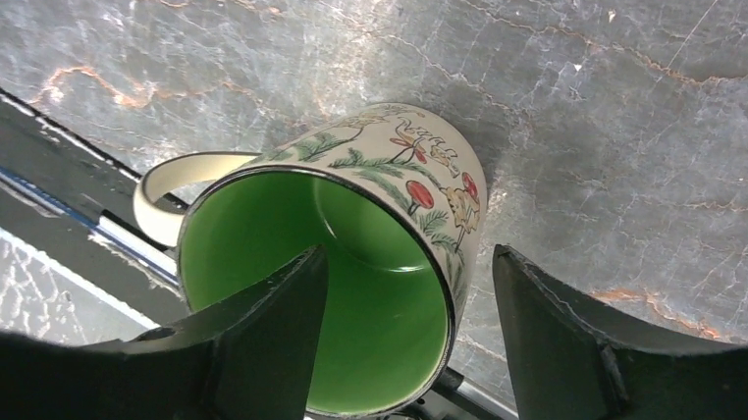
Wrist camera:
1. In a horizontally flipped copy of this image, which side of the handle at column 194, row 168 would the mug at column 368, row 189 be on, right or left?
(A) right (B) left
B
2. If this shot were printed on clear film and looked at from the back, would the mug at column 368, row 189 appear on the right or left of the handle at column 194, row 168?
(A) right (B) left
B
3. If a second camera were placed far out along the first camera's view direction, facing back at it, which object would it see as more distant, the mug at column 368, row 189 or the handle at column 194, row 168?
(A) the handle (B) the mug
B
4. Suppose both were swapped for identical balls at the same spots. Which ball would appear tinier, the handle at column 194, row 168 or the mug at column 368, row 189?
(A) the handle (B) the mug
A
